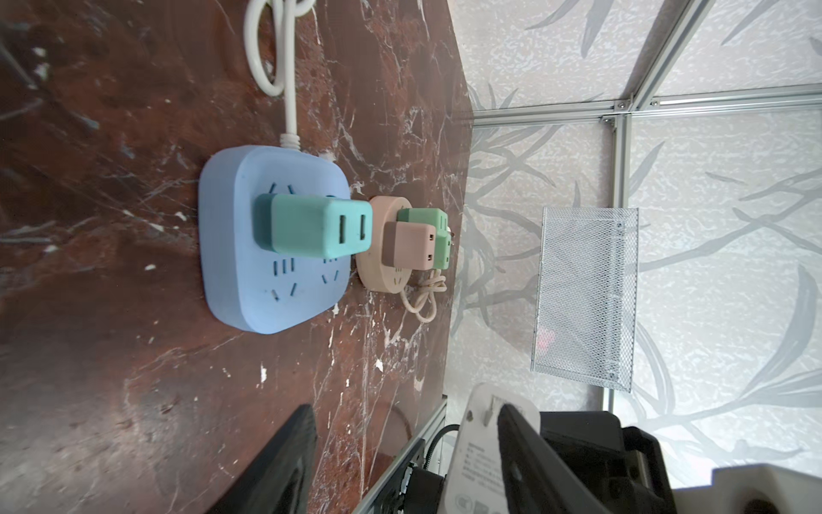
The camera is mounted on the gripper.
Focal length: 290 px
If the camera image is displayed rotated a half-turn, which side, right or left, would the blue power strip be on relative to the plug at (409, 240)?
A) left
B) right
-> B
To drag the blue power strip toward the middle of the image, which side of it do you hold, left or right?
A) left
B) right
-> B
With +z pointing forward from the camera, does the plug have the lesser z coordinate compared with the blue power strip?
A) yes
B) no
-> B
